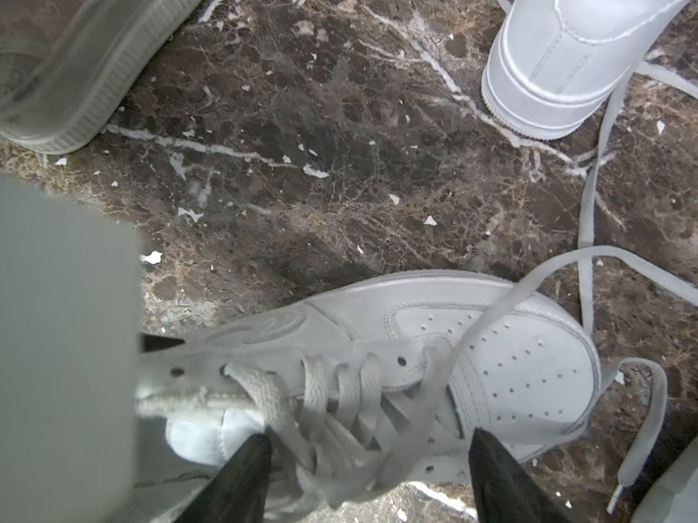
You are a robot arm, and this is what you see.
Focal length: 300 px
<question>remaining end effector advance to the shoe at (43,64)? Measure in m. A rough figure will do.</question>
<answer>Estimated 0.15 m.</answer>
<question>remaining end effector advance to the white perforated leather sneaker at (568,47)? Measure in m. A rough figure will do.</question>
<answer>Estimated 0.11 m.</answer>
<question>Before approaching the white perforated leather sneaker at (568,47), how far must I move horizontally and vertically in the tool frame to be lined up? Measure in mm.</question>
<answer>Go 92 mm to the right and 114 mm up.</answer>
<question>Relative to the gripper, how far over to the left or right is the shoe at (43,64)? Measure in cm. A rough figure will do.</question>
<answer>Just about 20 cm to the left.</answer>
